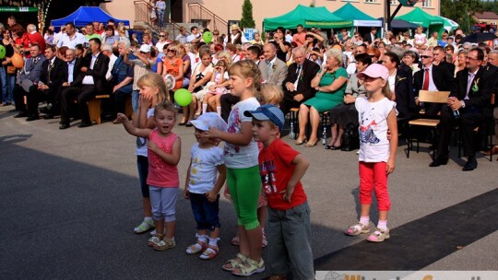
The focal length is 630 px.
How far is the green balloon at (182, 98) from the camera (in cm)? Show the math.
Endpoints: (173, 97), (192, 97)
Actual size ≈ 21.5 cm
Apparent size = 192 − 173 = 19 px
Distance = focal length × actual size / apparent size = 630 × 21.5 / 19 = 712.9 cm
